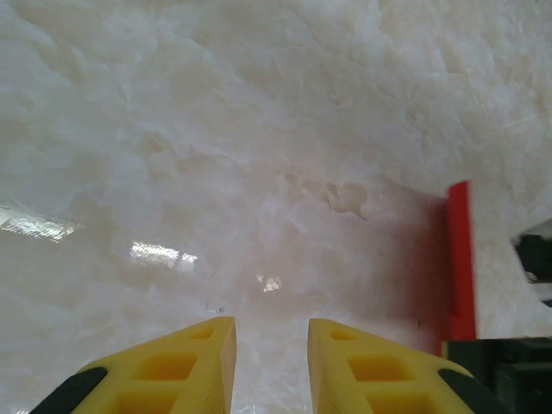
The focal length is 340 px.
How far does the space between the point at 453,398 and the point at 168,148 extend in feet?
0.63

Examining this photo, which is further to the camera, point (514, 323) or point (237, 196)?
point (514, 323)

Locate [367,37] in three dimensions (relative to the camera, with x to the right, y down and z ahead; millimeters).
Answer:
(83, -148, 288)

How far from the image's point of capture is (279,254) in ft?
0.78

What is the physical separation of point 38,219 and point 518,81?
0.48 metres

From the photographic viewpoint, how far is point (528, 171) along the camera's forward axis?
381 millimetres

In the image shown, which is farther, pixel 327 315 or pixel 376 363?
pixel 327 315

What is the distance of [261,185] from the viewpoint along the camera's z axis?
0.23 m

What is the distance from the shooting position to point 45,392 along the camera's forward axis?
0.565ft

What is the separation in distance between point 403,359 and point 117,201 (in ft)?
0.57

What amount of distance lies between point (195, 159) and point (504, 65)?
0.37 m

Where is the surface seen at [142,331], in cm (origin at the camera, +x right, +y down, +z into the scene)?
(-7.4, 7.0, 19.4)

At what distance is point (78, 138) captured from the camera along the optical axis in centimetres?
18.7

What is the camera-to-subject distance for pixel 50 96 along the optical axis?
0.599 feet

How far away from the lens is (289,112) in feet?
0.81

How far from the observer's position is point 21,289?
171 mm

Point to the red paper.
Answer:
(459, 259)

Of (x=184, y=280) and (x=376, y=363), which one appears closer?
(x=376, y=363)
